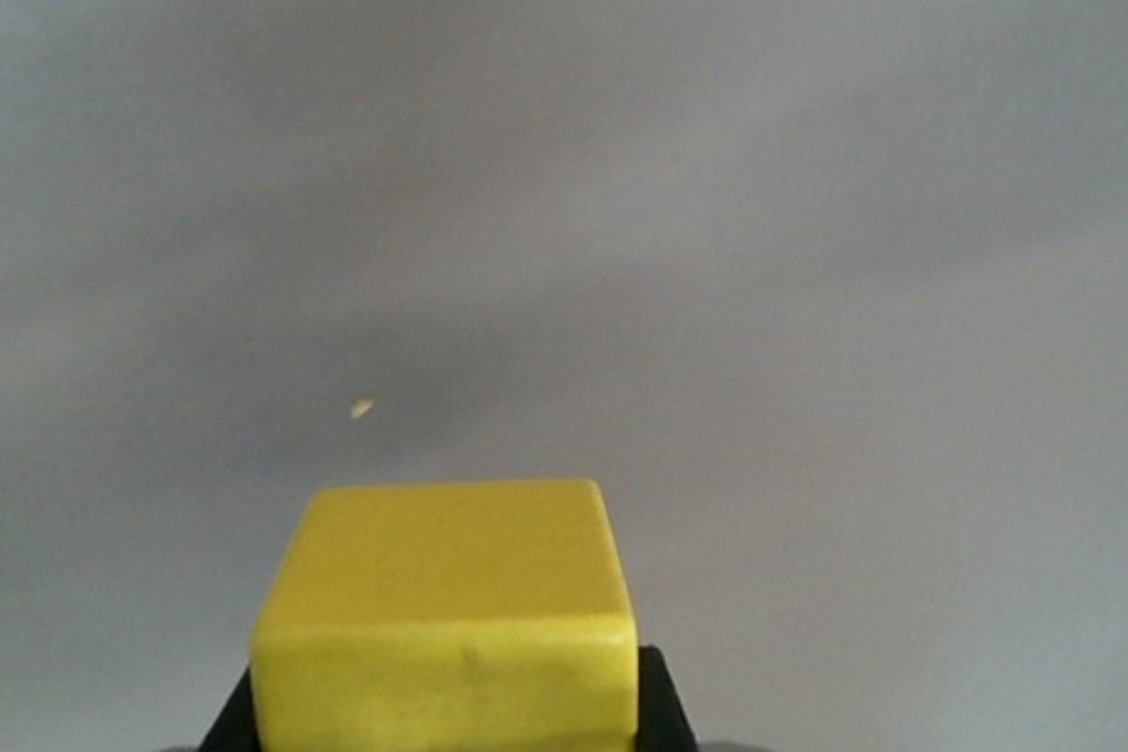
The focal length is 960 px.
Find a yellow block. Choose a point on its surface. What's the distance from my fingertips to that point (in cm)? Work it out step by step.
Where the fingertips would meet: at (460, 691), depth ≈ 16.4 cm
Yellow block: at (448, 634), depth ≈ 12.1 cm
Ahead = object depth - fingertip depth = 12.1 - 16.4 = -4.3 cm
Right of the fingertips ≈ 0.1 cm
Down from the fingertips ≈ -2.3 cm
Distance = √(ahead² + right² + down²) = √((-4.3)² + 0.1² + (-2.3)²) = 4.9 cm
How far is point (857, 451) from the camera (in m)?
0.314
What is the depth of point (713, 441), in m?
0.314
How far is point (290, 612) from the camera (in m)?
0.125
